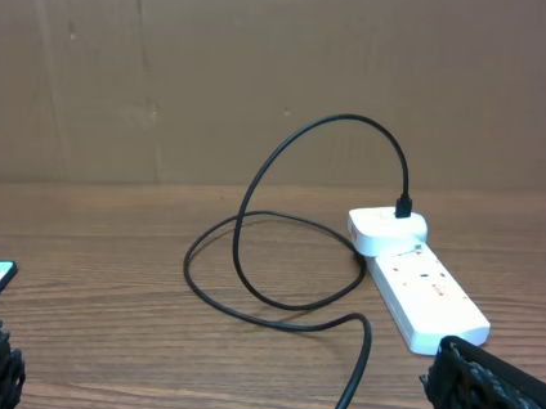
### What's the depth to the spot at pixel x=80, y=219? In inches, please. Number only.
20.5

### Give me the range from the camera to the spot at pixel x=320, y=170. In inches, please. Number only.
24.2

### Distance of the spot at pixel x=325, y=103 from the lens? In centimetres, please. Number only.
57.2

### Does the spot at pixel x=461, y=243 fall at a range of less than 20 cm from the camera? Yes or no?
no

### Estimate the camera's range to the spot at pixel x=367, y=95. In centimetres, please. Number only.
56.8

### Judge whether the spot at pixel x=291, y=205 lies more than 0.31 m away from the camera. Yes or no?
yes

